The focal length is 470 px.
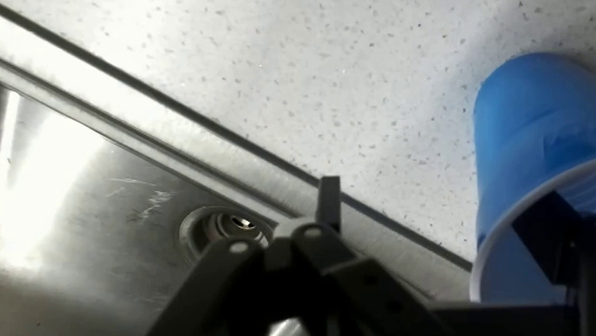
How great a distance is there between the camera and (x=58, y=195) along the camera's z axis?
471mm

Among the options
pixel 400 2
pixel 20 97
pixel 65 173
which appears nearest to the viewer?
pixel 400 2

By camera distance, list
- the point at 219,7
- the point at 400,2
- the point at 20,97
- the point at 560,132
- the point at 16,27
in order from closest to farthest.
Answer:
the point at 560,132, the point at 400,2, the point at 219,7, the point at 16,27, the point at 20,97

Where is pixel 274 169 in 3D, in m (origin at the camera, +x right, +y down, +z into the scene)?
(-0.013, 0.001, 0.270)

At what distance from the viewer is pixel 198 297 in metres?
0.102

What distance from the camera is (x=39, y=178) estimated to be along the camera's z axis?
463mm

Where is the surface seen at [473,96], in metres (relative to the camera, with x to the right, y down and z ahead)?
(0.087, -0.035, 0.222)

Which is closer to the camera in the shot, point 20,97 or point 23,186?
point 20,97

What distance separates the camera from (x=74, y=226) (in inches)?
19.35

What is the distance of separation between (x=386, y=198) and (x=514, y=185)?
0.457 ft

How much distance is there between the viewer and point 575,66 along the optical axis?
0.613ft

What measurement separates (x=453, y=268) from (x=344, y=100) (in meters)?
0.129

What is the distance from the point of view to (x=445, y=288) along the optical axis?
11.60 inches

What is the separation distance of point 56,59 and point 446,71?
20.7cm

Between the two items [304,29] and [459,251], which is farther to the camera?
[459,251]

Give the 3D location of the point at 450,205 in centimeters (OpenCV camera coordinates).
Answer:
(8.7, 2.2, 25.9)

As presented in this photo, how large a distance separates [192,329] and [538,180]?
0.093 metres

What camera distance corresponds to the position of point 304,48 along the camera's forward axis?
0.228 metres

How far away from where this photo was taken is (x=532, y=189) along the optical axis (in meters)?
0.119

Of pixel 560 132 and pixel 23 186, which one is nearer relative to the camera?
pixel 560 132

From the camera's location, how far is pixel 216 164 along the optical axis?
10.97 inches

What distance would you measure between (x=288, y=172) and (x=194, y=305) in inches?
6.81

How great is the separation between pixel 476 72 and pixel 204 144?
0.500ft
